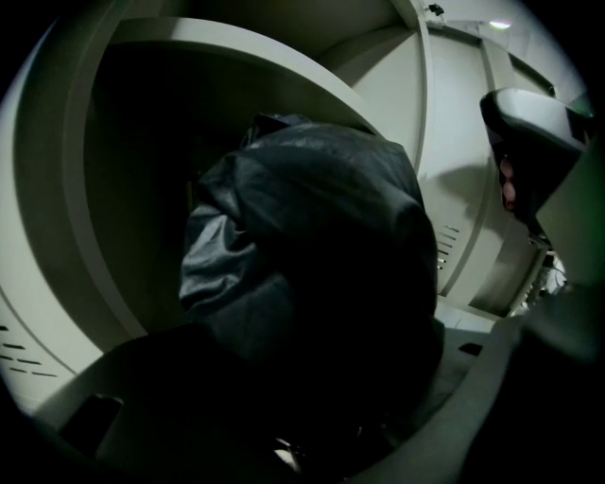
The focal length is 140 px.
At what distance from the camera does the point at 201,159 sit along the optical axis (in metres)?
0.278

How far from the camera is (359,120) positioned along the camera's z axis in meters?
0.128
